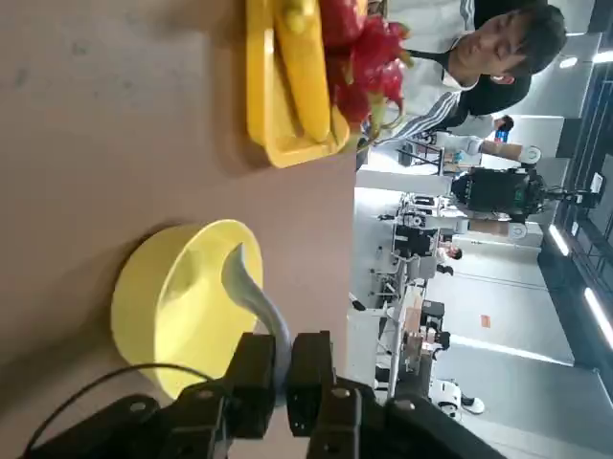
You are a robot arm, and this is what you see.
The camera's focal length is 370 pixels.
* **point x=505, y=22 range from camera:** 42.1 in
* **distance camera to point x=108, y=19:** 7.6 in
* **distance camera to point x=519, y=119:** 223.6 in
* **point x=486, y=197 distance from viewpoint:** 79.5 in
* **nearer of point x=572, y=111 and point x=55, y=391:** point x=55, y=391
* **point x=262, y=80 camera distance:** 11.6 in
